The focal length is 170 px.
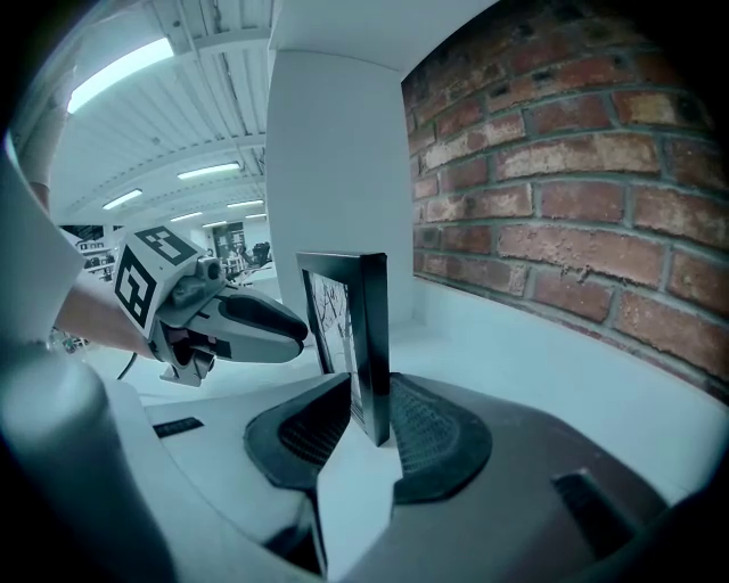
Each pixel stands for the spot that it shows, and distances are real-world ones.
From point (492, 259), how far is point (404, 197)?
18.1 cm

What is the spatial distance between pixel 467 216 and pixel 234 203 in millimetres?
4878

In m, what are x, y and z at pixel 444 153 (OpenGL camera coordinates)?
(0.160, 0.277, -0.276)

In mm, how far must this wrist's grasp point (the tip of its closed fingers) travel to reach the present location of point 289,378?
158

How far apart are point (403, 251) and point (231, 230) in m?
4.649

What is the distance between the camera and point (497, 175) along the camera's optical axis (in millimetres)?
202

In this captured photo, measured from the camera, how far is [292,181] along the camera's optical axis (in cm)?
19.7

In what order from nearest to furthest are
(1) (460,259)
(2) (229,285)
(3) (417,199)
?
(2) (229,285)
(1) (460,259)
(3) (417,199)

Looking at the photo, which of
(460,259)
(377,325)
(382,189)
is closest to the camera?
(377,325)

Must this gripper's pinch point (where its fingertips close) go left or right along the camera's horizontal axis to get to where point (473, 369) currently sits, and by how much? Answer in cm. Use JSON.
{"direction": "right", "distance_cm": 15.0}

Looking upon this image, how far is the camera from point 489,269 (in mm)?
256

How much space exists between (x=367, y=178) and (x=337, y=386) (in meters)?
0.268

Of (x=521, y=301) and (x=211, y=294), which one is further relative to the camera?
(x=521, y=301)

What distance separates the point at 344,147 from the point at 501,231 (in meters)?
0.273

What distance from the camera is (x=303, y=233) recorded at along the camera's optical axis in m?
0.222

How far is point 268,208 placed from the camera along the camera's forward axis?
19.6 cm

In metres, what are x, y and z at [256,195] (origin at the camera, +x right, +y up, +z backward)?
(-2.609, 2.259, -3.405)

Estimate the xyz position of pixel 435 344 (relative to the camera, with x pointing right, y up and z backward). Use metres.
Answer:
(0.110, -0.087, -0.254)

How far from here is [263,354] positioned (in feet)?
0.445

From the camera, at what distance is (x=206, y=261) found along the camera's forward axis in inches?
5.29

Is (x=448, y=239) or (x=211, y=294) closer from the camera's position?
(x=211, y=294)

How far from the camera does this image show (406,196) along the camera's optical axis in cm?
26.7

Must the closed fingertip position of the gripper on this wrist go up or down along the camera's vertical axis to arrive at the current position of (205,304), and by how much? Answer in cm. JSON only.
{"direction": "up", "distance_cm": 3.9}

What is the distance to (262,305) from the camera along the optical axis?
180 mm

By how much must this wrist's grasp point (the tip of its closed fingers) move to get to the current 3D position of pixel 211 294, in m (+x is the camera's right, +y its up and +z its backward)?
(-0.153, 0.048, -0.036)

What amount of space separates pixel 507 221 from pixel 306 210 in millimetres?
298

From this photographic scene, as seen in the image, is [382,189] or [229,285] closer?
[229,285]
